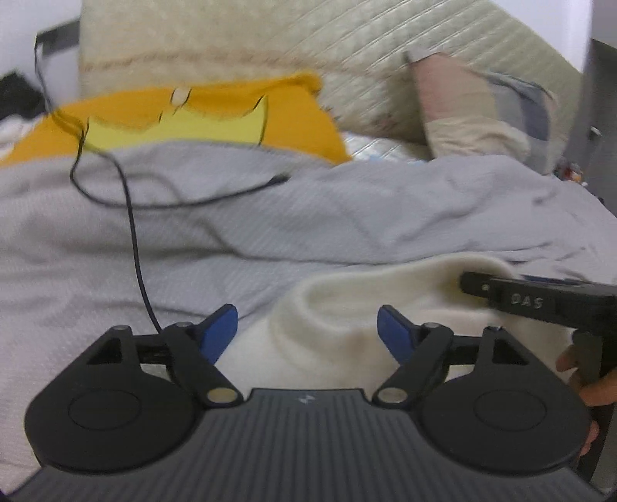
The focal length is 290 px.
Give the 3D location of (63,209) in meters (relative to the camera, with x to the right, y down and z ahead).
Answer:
(-0.218, -0.029, 0.185)

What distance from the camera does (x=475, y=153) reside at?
0.519 m

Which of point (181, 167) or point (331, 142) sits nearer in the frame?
point (181, 167)

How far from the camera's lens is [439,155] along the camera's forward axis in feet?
1.786

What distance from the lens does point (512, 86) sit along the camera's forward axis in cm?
58.0

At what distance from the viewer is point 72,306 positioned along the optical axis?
0.172 m

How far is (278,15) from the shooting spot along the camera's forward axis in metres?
0.480

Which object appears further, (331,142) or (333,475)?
(331,142)

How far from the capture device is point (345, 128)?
2.195 feet

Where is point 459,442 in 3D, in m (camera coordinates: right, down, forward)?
(0.030, 0.040, 0.041)

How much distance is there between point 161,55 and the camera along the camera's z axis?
18.39 inches

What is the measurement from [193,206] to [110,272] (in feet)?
0.299

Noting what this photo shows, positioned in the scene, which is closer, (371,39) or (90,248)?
(90,248)

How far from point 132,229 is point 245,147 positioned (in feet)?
0.554

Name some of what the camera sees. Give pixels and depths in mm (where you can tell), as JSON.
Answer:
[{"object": "cream knit garment", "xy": [347, 305]}, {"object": "black cable", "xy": [135, 239]}, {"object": "yellow pillow", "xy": [216, 116], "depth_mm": 388}, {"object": "grey bedspread", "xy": [347, 216], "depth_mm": 266}]

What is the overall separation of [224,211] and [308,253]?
0.261 feet

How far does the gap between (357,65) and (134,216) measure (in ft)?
1.987

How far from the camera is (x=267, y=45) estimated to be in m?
0.518
